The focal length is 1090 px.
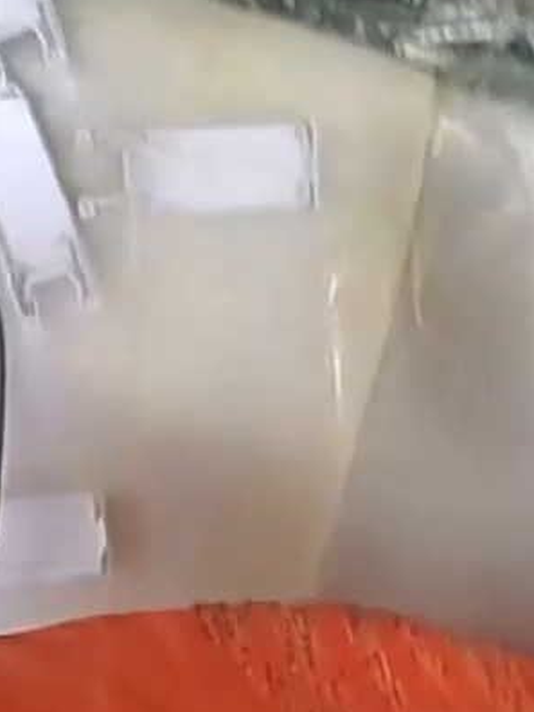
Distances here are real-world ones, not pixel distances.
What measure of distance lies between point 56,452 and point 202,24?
0.672 ft

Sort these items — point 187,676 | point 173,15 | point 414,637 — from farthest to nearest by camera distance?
point 173,15
point 414,637
point 187,676

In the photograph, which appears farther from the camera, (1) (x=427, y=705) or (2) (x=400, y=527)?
(2) (x=400, y=527)

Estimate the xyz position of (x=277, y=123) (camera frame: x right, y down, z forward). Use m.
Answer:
(0.005, -0.105, 0.482)

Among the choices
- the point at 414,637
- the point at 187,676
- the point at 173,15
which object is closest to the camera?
the point at 187,676

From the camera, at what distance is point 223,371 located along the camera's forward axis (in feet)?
1.63

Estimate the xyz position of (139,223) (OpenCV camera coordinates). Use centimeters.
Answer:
(-5.7, -5.9, 48.1)

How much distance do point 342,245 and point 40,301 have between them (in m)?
0.14

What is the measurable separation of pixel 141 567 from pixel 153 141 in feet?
0.63

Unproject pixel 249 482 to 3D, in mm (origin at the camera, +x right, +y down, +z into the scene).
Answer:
(-9, 57, 500)

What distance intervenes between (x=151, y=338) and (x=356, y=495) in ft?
0.39

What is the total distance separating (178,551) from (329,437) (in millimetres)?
86

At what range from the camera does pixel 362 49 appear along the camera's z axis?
487 mm

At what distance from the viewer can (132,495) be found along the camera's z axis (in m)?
0.50

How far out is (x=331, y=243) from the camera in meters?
0.49

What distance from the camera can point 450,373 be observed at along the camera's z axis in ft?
1.66

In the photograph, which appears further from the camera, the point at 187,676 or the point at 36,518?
the point at 36,518

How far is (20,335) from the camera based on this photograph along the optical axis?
486 mm

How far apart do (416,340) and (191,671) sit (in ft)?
0.85

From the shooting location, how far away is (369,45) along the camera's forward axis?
0.49 m

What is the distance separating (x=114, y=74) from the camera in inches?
18.66

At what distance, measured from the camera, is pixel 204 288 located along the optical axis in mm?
490

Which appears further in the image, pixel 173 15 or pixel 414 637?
pixel 173 15
